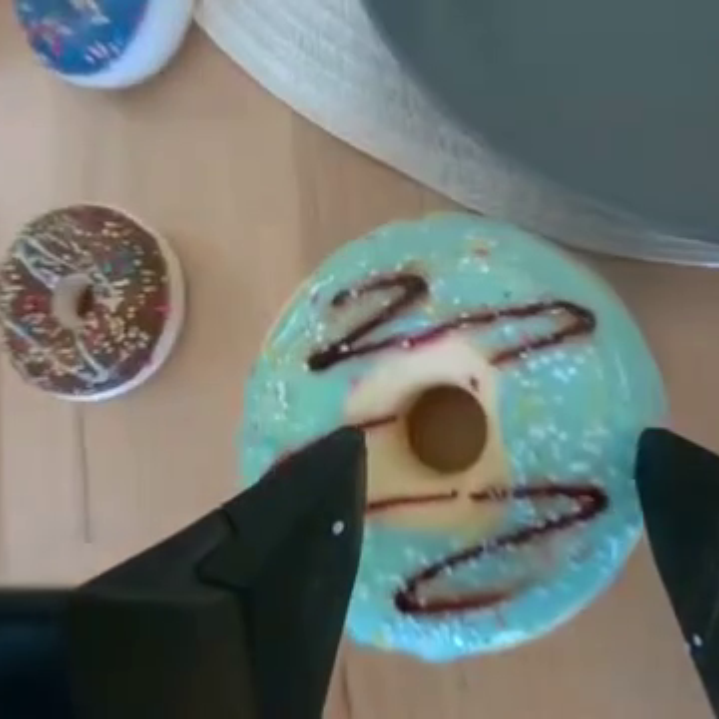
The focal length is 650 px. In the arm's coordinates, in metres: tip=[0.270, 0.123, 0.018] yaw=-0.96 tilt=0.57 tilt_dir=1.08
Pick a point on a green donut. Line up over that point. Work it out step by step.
Green donut: pixel (450, 424)
Going straight down, the gripper lands at: (511, 467)
Offset right in the image: about -0.011 m
Offset up in the image: about 0.007 m
Image right, in the arm's axes = (cos(yaw), sin(yaw)) = (cos(-0.96), sin(-0.96)) = (0.574, -0.819)
Image up, in the arm's axes = (-sin(yaw), cos(yaw)) = (0.819, 0.574)
Move = offset right * image right + offset up * image up = -0.011 * (0.574, -0.819) + 0.007 * (0.819, 0.574) = (-0.001, 0.013) m
Target = tip + move = (0.270, 0.123) + (-0.001, 0.013) = (0.269, 0.136) m
Length of the move = sqrt((-0.001)^2 + 0.013^2) = 0.013 m
Lined up already (within 0.02 m)? 0.013 < 0.02, so yes
